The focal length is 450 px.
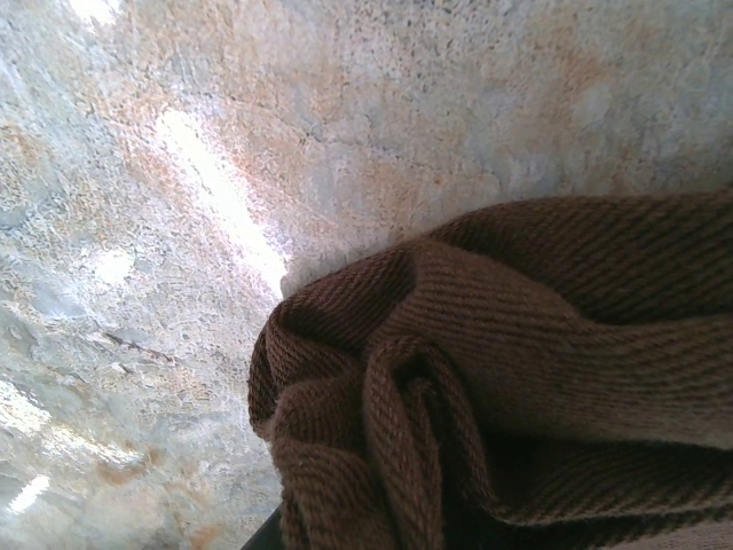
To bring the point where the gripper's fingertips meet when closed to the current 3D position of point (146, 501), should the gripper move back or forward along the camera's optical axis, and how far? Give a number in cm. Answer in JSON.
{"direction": "forward", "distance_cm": 4.8}

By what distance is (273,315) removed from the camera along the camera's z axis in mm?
86

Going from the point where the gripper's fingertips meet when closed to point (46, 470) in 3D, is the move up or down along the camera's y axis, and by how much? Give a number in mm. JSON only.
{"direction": "down", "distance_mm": 26}

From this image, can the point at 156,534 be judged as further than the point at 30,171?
Yes

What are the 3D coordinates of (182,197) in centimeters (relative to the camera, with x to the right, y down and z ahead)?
(-3.2, -1.4, 7.8)

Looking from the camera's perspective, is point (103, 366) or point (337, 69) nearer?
point (337, 69)

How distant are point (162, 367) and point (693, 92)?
11.2 centimetres

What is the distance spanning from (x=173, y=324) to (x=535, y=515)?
0.077m

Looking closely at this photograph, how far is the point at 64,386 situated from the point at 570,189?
123mm

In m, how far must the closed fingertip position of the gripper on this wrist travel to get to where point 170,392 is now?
0.052

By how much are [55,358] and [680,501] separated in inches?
4.97

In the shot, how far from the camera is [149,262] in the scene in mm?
87

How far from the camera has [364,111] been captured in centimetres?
6.7

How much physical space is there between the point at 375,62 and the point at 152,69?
0.108 ft

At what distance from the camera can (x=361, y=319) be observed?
82 mm

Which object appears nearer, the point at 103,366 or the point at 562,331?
the point at 562,331

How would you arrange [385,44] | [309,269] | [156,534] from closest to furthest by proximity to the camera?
[385,44] < [309,269] < [156,534]

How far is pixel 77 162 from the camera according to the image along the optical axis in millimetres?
75

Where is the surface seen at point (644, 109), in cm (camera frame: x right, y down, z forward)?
(4.0, -2.4, 6.3)

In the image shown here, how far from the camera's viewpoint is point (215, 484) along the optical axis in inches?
5.26

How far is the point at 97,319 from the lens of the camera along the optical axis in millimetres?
97

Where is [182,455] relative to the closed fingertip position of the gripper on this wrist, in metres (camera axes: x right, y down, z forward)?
(-0.053, 0.017, 0.030)

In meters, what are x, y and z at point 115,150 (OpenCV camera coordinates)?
(-0.041, -0.021, 0.074)

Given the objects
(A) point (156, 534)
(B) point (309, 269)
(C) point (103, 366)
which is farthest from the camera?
(A) point (156, 534)

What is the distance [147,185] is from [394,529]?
66 mm

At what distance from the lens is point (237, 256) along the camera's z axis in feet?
0.276

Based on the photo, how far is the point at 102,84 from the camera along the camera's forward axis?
67 millimetres
